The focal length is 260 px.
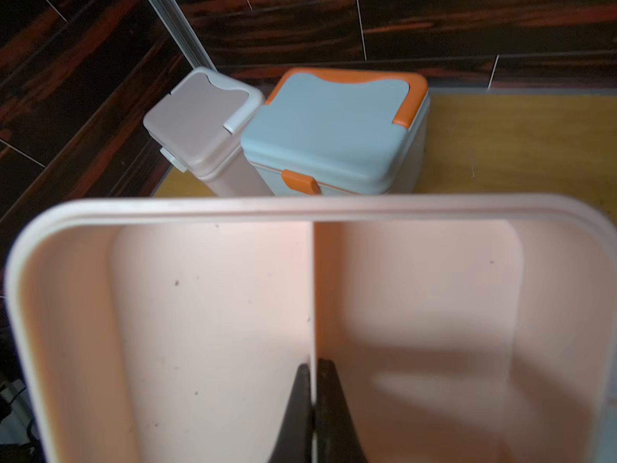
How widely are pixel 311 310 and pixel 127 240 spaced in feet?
0.215

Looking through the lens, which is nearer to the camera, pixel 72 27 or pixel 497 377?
pixel 497 377

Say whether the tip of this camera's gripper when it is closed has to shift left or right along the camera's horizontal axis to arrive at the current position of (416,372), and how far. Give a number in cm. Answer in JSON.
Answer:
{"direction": "right", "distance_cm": 4.0}

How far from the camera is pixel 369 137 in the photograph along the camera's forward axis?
275mm

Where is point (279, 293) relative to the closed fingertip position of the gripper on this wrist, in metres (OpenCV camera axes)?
(-0.011, -0.030, -0.003)

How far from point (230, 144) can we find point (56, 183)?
0.419 meters

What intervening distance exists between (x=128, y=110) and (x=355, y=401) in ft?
2.385

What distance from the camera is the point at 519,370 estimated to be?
3.67 inches

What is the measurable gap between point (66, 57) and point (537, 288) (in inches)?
28.97

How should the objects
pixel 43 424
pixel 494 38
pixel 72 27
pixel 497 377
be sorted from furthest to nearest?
pixel 72 27 > pixel 494 38 > pixel 497 377 > pixel 43 424

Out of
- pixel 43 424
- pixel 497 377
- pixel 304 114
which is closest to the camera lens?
pixel 43 424

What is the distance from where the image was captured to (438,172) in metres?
0.409

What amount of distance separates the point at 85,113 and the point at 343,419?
0.707 meters

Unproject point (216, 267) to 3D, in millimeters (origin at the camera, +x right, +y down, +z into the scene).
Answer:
(-32, 12, 90)

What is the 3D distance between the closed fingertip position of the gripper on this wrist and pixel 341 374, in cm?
1.3

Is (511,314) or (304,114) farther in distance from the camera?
(304,114)

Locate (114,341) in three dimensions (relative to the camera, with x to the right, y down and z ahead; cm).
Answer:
(-7.0, 3.7, 9.3)

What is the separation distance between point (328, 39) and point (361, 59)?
0.247 feet

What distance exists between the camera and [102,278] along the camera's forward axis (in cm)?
8.7

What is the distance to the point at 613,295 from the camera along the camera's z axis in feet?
0.214

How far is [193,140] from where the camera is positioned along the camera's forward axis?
375 millimetres

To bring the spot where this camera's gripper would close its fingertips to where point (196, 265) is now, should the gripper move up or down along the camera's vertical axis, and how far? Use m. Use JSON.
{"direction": "up", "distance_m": 0.039}

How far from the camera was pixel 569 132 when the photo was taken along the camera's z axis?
37.2 cm

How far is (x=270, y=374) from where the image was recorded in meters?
0.098

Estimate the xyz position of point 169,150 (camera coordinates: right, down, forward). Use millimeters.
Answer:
(-215, -117, 400)

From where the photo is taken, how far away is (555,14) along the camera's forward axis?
35.5 cm
